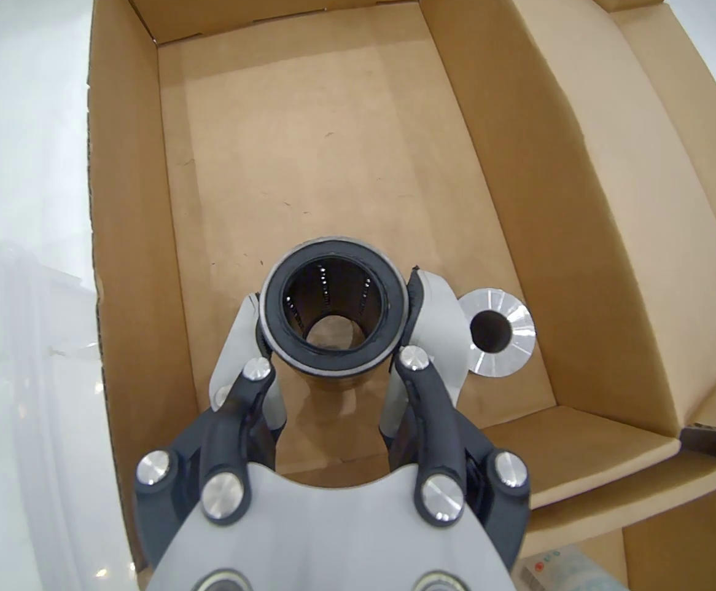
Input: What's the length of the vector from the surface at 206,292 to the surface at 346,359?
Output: 11.5cm
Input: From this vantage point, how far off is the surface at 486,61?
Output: 16.7cm
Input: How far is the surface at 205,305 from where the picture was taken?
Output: 17.0cm
